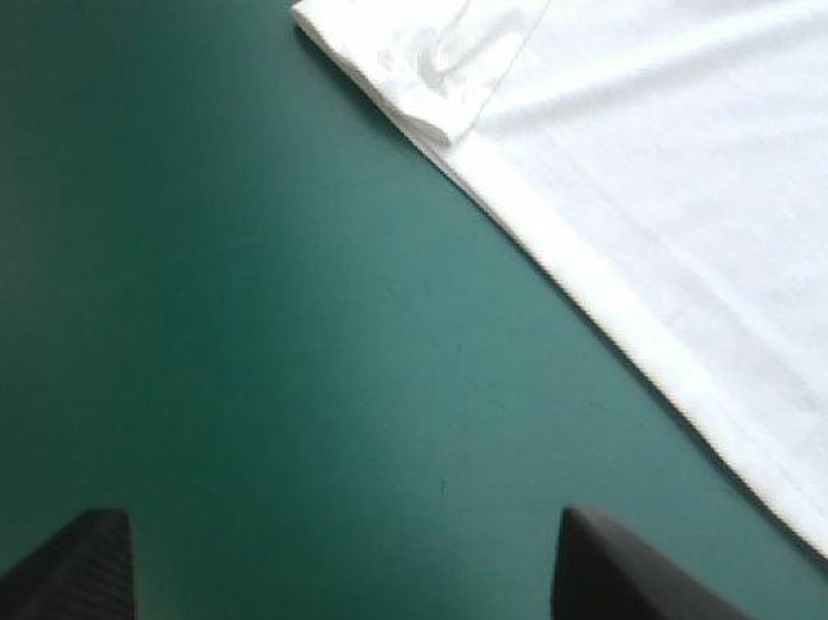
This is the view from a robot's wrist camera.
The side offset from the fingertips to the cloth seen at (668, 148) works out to 14.7 centimeters to the right.
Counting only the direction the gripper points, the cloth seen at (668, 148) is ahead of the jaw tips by 27.1 centimeters.
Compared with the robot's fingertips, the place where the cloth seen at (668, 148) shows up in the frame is higher.
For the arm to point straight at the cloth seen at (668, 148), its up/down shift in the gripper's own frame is 2.8 centimeters up.
